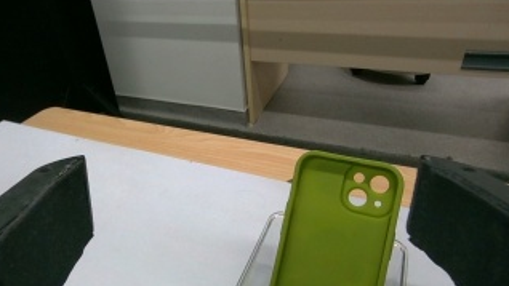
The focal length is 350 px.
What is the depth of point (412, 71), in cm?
125.7
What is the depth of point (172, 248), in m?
0.352
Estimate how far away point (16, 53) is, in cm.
140.4
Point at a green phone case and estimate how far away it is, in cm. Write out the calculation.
Pixel: (335, 245)
Endpoints: (281, 241), (388, 262)
Apparent span = √((388 - 281)² + (262 - 241)²) = 109 px
Actual span ≈ 7.4 cm
Depth = focal length × actual span / apparent span = 350 × 7.4 / 109 = 23.8 cm
